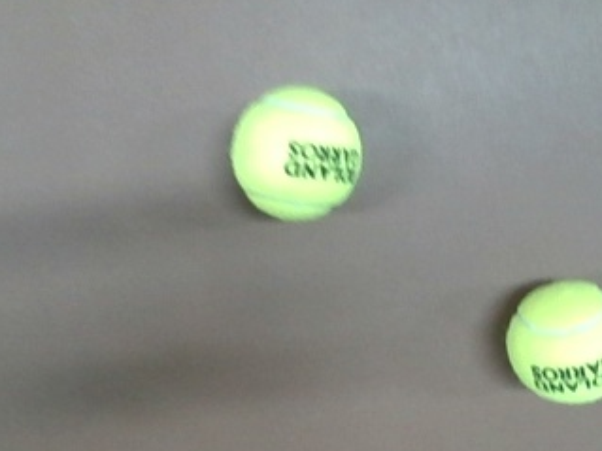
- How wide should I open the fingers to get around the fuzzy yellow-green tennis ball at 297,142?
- 6.6 cm
